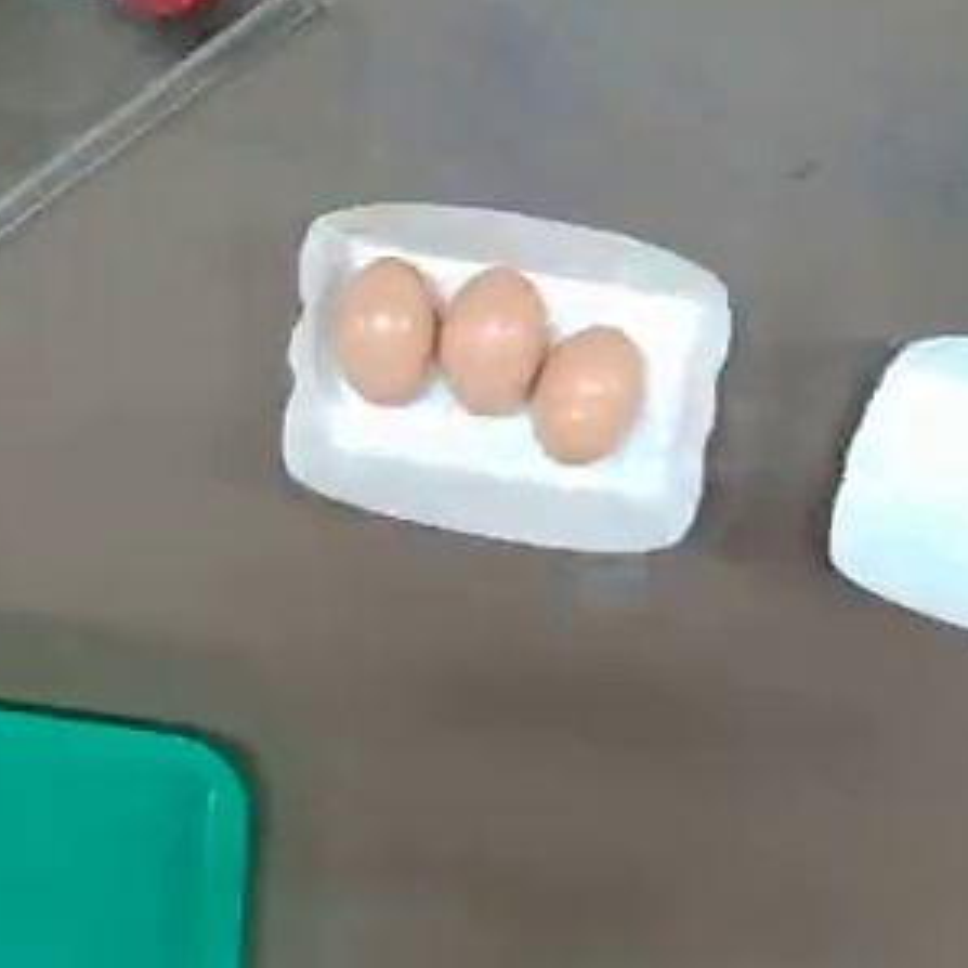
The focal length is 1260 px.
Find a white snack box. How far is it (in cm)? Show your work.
Location: (430, 462)
Opposite edges: (294, 338), (713, 414)
Span in the image = sqrt((713 - 294)^2 + (414 - 338)^2) = 426 px
Actual span: about 17.7 cm
Depth = focal length * actual span / span in the image = 1260 * 17.7 / 426 = 52.4 cm
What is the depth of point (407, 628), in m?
0.566
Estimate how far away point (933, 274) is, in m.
0.517
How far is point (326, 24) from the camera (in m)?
0.496
